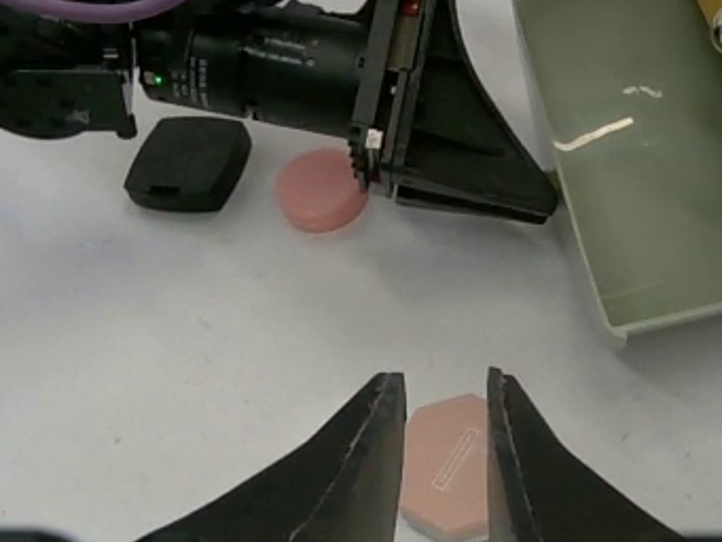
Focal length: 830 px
far object point (369, 536) vs point (37, 161):
point (37, 161)
far object point (149, 329) vs point (32, 219):
point (32, 219)
camera range to point (354, 223) (centimetres):
51.0
straight-line distance point (354, 223) to point (223, 288) (centimetres):
8.7
straight-line distance point (32, 219) to point (210, 303) (centimetres):
16.2
depth reading for point (223, 288) (centimetres):
50.6
point (210, 303) depth (from camera) (centimetres):
50.2
Euclidean distance point (37, 161) to point (369, 536) (centimetres):
56.2
